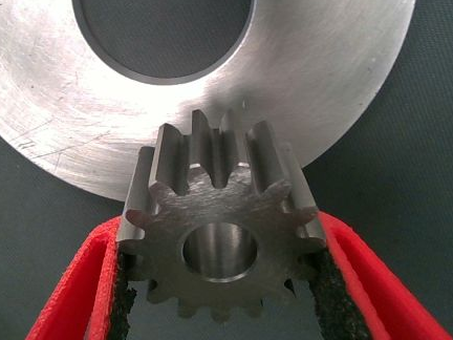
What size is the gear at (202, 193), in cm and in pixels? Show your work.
Actual span: about 4.5 cm
Opposite edges: (173, 126), (254, 315)
Span in pixels = sqrt((254 - 173)^2 + (315 - 126)^2) = 206 px
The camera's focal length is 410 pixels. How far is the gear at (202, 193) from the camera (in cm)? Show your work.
Depth = focal length * actual span / span in pixels = 410 * 4.5 / 206 = 9.0 cm
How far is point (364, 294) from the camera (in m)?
0.07
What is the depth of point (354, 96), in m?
0.12
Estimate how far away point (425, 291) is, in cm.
15.5
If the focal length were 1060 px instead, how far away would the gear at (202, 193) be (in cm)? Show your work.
Depth = focal length * actual span / span in pixels = 1060 * 4.5 / 206 = 23.2 cm
